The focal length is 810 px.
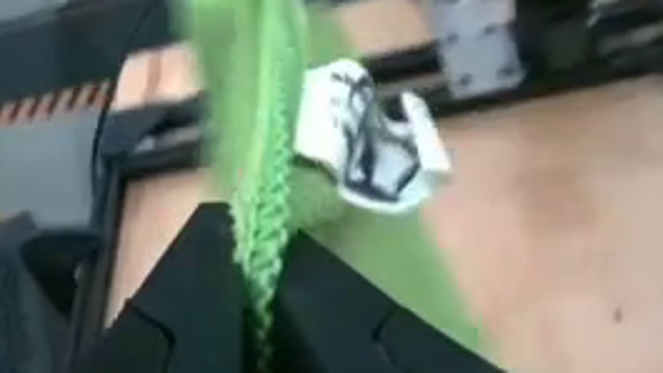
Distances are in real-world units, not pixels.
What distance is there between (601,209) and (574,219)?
0.062ft

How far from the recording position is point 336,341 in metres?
0.07

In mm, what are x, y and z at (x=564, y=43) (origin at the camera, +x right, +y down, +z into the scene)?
(166, -106, 632)

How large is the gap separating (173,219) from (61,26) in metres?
2.03

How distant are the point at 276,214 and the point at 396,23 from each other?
670 millimetres

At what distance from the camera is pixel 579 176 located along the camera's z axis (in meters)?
0.60

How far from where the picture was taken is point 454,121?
0.66m

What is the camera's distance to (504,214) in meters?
0.59

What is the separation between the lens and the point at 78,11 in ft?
8.21

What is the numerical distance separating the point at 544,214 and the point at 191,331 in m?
0.54

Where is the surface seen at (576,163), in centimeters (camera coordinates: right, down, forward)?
(16.5, -1.8, 60.8)

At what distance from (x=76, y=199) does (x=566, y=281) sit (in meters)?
1.57

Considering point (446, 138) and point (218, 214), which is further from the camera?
point (446, 138)

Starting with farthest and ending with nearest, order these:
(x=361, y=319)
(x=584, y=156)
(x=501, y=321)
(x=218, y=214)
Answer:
(x=584, y=156), (x=501, y=321), (x=218, y=214), (x=361, y=319)

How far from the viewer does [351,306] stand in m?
0.08

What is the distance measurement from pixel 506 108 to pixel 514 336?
19.6 centimetres

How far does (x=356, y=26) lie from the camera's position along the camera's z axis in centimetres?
75.7

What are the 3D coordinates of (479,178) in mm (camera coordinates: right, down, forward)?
(102, -7, 617)

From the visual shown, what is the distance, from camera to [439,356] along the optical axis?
70 mm

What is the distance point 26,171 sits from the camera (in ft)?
6.66

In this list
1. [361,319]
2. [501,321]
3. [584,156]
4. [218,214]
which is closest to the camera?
[361,319]

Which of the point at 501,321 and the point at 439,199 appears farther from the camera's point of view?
the point at 439,199
